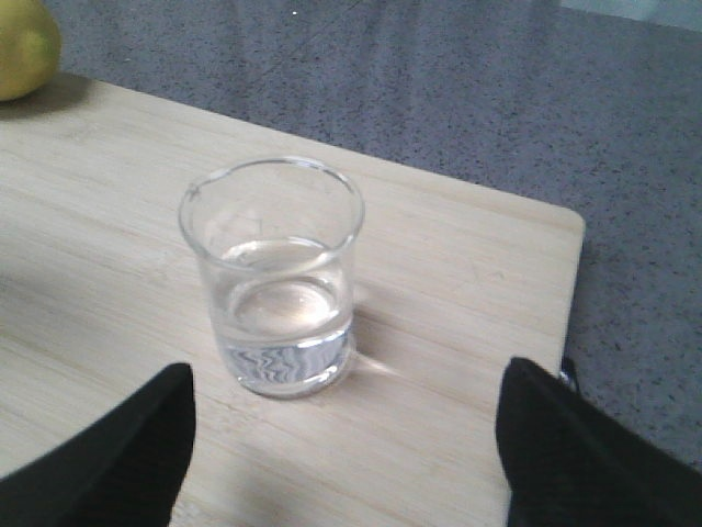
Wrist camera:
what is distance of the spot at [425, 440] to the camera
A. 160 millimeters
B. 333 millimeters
A.
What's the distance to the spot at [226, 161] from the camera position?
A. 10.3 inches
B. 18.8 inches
A.
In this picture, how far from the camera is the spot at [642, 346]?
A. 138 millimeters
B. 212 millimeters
B.
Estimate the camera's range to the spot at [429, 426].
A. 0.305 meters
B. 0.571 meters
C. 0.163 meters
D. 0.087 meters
C.
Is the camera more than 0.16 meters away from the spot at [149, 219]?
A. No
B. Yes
B.
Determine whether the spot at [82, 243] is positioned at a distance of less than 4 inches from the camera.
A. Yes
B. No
B.
